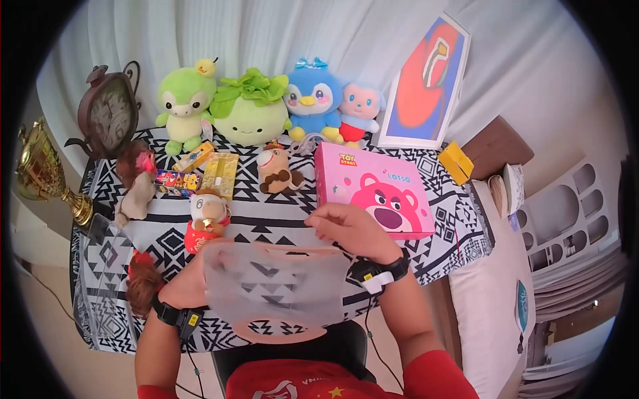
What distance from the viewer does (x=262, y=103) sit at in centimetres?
37.2

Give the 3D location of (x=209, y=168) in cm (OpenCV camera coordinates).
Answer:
(-25.8, -9.0, 41.4)

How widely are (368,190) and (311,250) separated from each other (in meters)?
0.192

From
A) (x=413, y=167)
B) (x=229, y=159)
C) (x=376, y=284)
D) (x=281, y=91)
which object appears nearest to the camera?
(x=376, y=284)

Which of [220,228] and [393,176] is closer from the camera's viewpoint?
[220,228]

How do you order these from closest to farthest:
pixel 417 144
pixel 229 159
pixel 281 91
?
pixel 281 91 < pixel 229 159 < pixel 417 144

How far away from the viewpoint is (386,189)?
0.500 meters

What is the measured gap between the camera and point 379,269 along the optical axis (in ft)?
1.006

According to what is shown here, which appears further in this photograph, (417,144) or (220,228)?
(417,144)

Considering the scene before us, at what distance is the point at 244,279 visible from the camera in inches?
14.17

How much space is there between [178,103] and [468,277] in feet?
4.905

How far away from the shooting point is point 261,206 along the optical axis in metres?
0.447

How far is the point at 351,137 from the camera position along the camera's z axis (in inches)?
23.31

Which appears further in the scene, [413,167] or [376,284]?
[413,167]

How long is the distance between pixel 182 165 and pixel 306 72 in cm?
37.8

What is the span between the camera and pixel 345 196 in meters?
0.445

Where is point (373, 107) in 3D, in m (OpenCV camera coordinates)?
(0.148, -0.288, 0.530)

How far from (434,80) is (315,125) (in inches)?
20.03

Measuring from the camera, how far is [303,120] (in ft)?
1.670

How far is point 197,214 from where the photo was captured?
334mm

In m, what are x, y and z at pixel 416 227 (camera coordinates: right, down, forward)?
(0.242, 0.053, 0.484)

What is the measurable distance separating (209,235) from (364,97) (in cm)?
51.0

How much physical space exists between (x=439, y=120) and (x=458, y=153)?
0.684 feet
